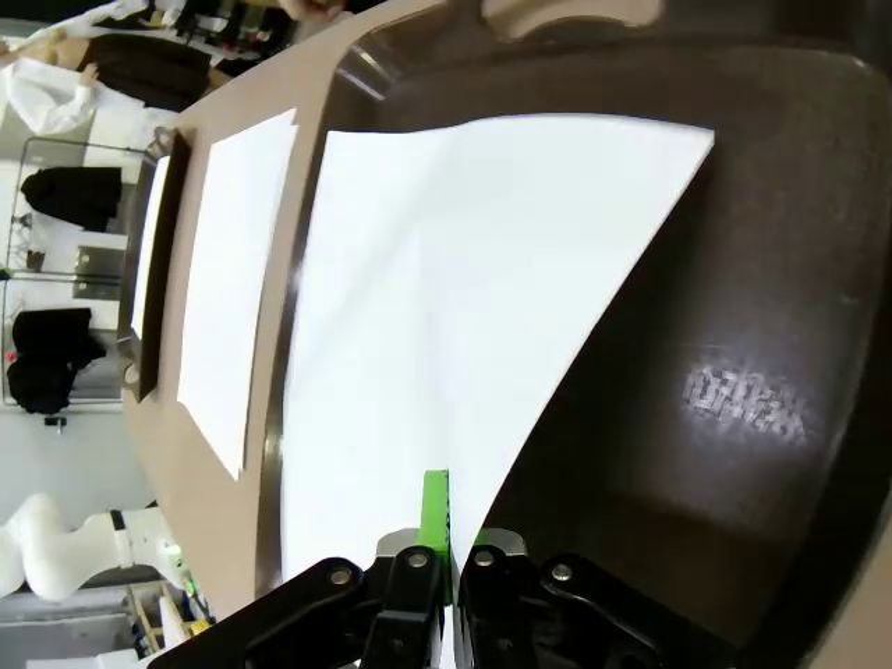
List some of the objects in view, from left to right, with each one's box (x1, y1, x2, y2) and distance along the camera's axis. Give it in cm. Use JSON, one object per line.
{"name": "metal clothes rack", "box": [0, 137, 145, 413], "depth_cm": 314.7}
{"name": "black jacket", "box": [21, 167, 123, 233], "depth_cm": 303.6}
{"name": "dark brown tray", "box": [117, 131, 191, 401], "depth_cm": 73.3}
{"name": "dark brown tray", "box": [308, 0, 892, 669], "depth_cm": 13.0}

